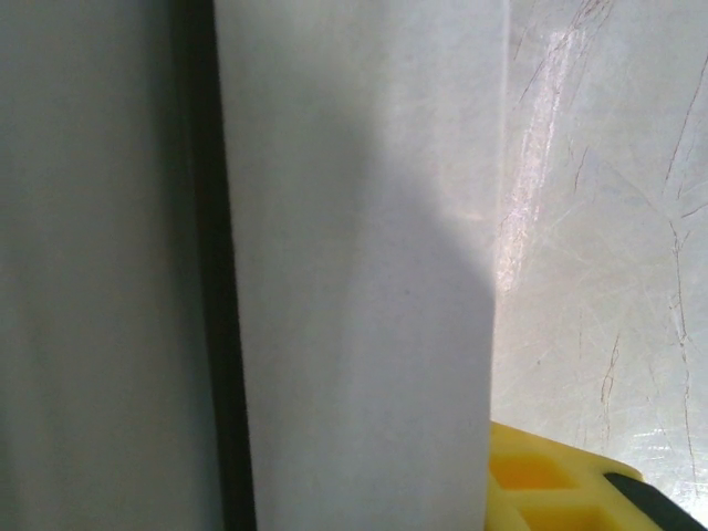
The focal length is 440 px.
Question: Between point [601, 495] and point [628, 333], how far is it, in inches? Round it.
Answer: I get 6 inches.

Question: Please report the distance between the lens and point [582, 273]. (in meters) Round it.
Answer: Approximately 0.18 meters.

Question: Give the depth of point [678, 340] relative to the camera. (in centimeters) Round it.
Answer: 19 centimeters from the camera.

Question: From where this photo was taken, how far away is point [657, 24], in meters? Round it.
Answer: Looks like 0.16 meters.

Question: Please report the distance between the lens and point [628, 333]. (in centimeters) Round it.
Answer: Estimated at 19 centimeters.

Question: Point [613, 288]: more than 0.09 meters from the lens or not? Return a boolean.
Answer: true

